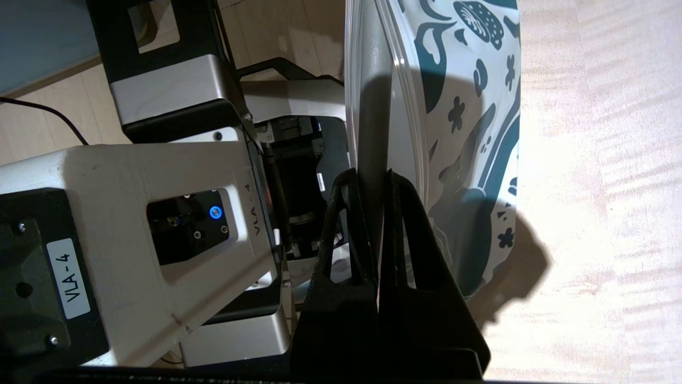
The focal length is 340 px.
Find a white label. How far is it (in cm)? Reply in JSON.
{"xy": [60, 248], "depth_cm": 17.2}
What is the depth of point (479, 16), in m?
0.135
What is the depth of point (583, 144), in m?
0.203
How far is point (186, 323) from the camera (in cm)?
24.6
